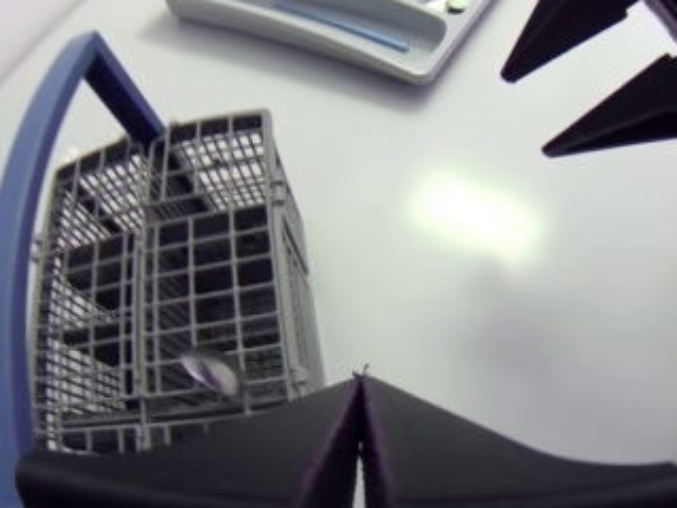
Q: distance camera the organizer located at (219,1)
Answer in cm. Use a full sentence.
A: The z-distance from the camera to the organizer located at (219,1) is 43.1 centimeters.
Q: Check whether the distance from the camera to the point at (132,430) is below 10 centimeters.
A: no
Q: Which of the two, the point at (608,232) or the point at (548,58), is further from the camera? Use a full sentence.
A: For the point at (608,232) versus the point at (548,58), the deeper object is the point at (608,232).
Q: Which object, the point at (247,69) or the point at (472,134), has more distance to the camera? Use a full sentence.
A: For the point at (247,69) versus the point at (472,134), the deeper object is the point at (247,69).
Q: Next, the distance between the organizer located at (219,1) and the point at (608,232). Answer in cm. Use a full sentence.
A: The Euclidean distance from the organizer located at (219,1) to the point at (608,232) measures 42.1 centimeters.
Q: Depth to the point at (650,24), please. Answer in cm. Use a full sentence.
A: In camera coordinates, the point at (650,24) has a depth of 43.2 centimeters.
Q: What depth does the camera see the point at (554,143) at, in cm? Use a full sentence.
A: From the lens, the point at (554,143) is about 19.6 centimeters away.
